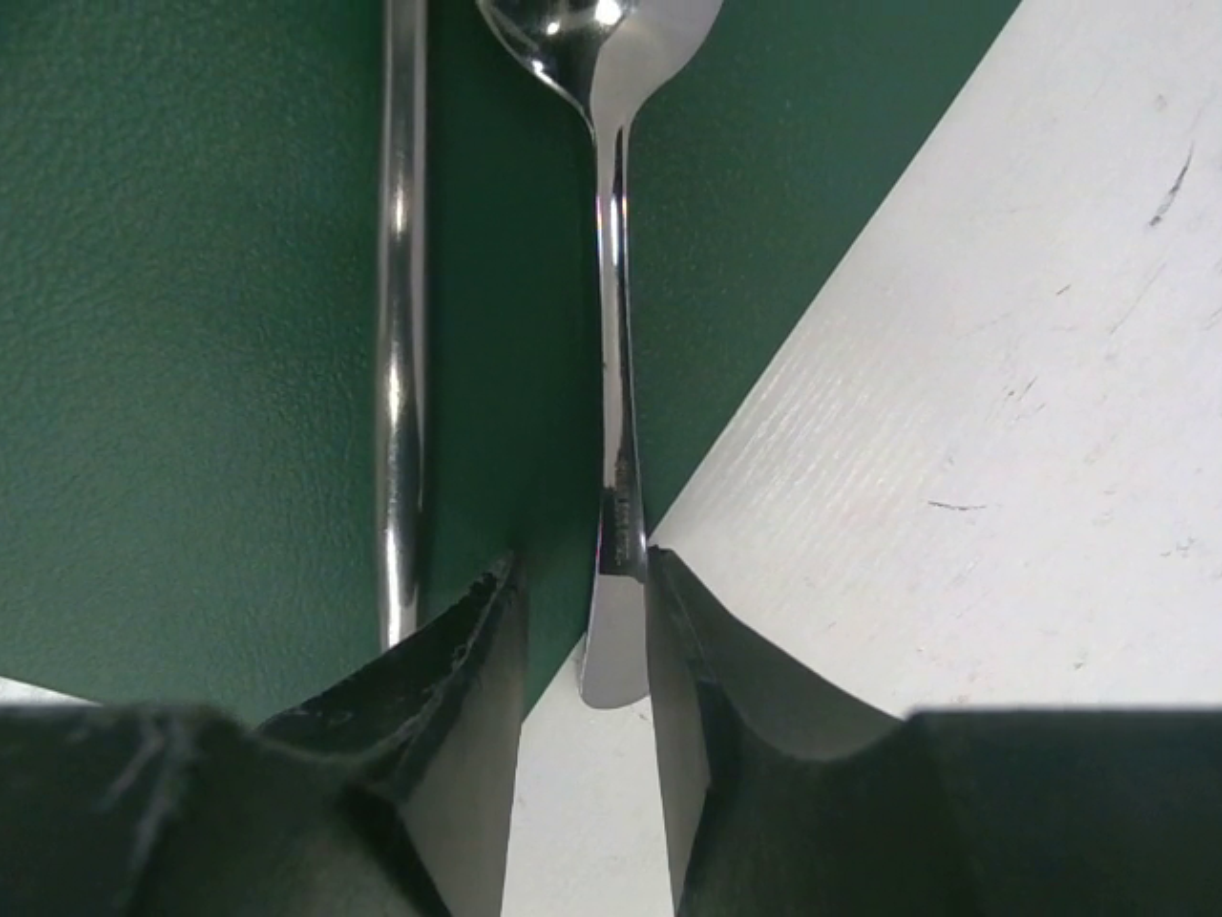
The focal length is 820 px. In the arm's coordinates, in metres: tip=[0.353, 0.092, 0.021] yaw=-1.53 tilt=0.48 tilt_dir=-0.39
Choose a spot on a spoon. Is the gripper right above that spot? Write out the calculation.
Spoon: at (606, 48)
Spot straight below the gripper: (571, 543)
Gap right in the picture ≈ 0.004 m
Gap up in the picture ≈ 0.083 m
Picture right, in the arm's axes = (cos(yaw), sin(yaw)) = (cos(-1.53), sin(-1.53)) = (0.041, -0.999)
Picture up, in the arm's axes = (-sin(yaw), cos(yaw)) = (0.999, 0.041)
Move = gap right × picture right + gap up × picture up = 0.004 × (0.041, -0.999) + 0.083 × (0.999, 0.041) = (0.083, -0.001) m
New position = tip + move = (0.353, 0.092) + (0.083, -0.001) = (0.436, 0.091) m
Length of the move = √(0.083² + (-0.001)²) = 0.083 m
Lined up (within 0.02 m)? 0.083 ≥ 0.02, so no
